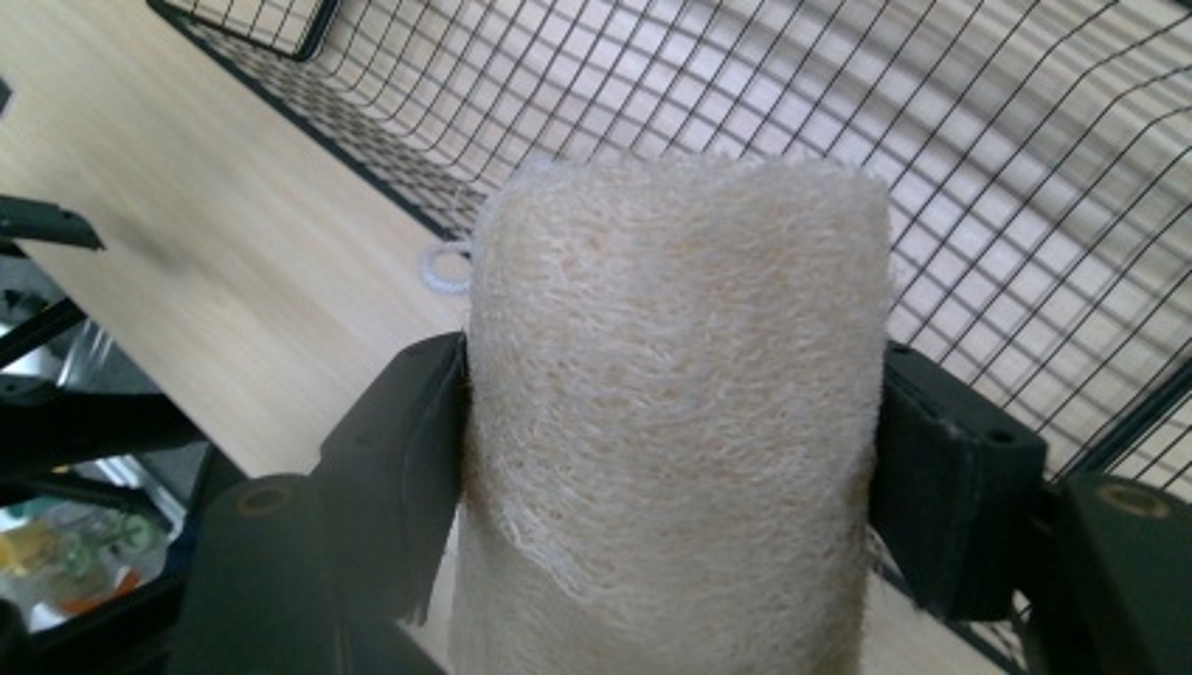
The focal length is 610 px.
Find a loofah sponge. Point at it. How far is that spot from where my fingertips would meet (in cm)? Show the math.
Where the fingertips would meet: at (643, 372), depth ≈ 11.2 cm
Loofah sponge: at (676, 423), depth ≈ 7.1 cm
Forward = object depth - fingertip depth = 7.1 - 11.2 = -4.1 cm
Right of the fingertips ≈ 0.1 cm
Down from the fingertips ≈ 0.3 cm
Straight-line distance = √(forward² + right² + down²) = √((-4.1)² + 0.1² + 0.3²) = 4.1 cm
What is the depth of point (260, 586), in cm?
5.4
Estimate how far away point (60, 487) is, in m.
1.155
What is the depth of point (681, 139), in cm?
24.1
